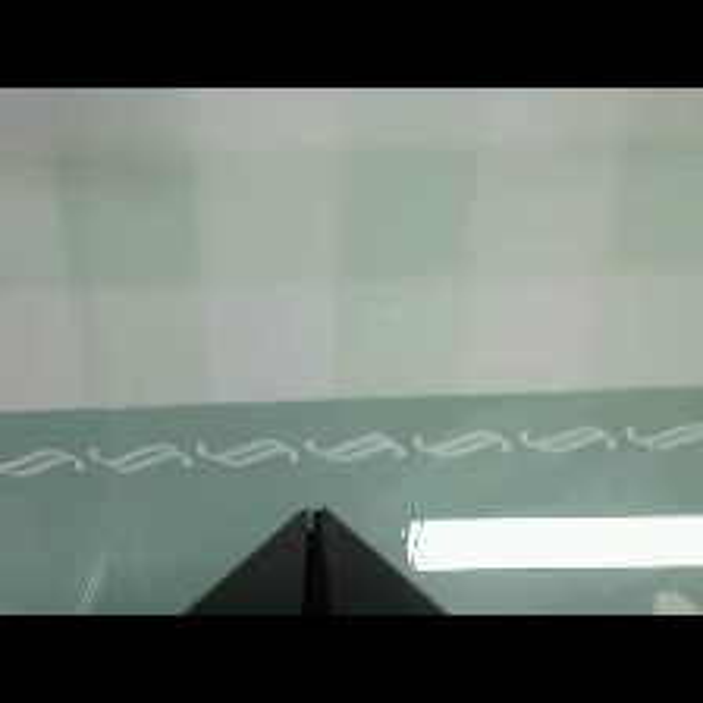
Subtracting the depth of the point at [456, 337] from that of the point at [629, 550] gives 4 centimeters.
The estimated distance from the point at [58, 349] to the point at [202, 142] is 8 centimeters.
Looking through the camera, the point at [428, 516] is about 27 centimeters away.
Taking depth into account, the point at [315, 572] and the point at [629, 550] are 16 centimeters apart.
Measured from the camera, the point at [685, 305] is 24 centimeters away.
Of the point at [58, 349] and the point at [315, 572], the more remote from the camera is the point at [58, 349].
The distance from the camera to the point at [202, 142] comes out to 21 centimeters.
